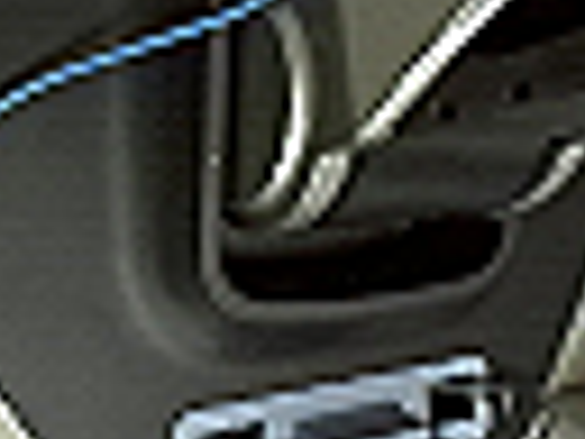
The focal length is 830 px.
For this image, determine the depth of point (397, 397).
Approximately 51.7 centimeters.

For this image, determine the depth of point (415, 333).
Approximately 52.1 centimeters.

For this image, determine the depth of point (397, 141).
Approximately 36.6 centimeters.

For this image, determine the depth of point (59, 123).
Approximately 37.3 centimeters.

For this image, determine the depth of point (141, 406).
Approximately 40.9 centimeters.

For this image, determine the depth of point (68, 141).
Approximately 37.6 centimeters.

Point (397, 397) from point (415, 333), distance?
I get 4.0 centimeters.

